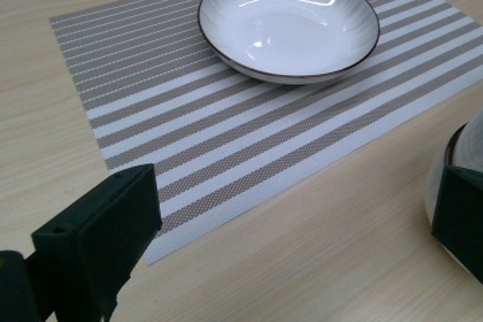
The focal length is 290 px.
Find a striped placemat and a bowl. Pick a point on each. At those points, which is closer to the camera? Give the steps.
Striped placemat: at (236, 134), depth ≈ 24.8 cm
Bowl: at (290, 42), depth ≈ 30.8 cm
Comparison: 24.8 < 30.8
Closer to the camera: striped placemat
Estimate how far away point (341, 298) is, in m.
0.188
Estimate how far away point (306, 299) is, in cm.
18.6
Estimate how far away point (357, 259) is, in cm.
20.1
